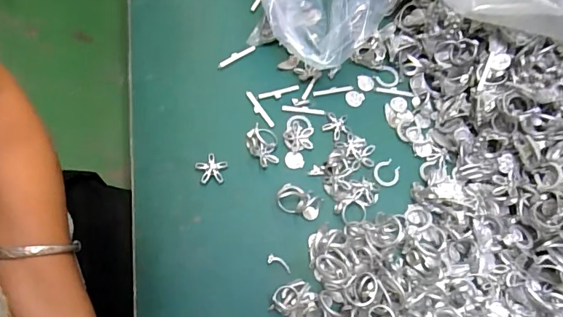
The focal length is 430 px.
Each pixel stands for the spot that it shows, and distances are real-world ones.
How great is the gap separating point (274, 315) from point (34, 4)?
1.234 metres

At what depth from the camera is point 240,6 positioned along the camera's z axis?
1.325 ft

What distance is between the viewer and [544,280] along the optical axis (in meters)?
0.339

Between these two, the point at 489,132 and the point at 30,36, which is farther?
the point at 30,36

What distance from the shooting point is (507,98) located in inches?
13.74

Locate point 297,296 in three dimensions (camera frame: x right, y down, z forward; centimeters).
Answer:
(1.2, 10.2, 31.6)

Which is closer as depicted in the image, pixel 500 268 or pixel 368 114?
pixel 500 268

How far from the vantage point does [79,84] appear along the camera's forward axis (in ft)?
3.936

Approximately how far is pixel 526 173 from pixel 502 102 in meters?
0.059

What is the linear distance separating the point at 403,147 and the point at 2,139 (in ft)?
1.021

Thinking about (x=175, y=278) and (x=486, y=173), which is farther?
(x=486, y=173)

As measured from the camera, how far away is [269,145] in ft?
1.169

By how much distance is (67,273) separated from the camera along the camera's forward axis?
1.022ft

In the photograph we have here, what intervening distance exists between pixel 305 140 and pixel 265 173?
4.4 centimetres

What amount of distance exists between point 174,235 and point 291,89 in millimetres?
159

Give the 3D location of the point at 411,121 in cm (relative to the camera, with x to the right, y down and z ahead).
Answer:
(11.3, -3.2, 38.8)

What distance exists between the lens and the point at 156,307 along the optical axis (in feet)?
0.999

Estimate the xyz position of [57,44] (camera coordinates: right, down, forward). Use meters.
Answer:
(-0.630, -0.319, 1.196)

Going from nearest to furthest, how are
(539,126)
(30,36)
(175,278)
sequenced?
(175,278), (539,126), (30,36)

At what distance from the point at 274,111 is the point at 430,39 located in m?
0.151

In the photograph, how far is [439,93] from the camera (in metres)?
0.394

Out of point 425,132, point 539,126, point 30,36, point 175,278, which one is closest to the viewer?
point 175,278

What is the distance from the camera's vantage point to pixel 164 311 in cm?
30.4
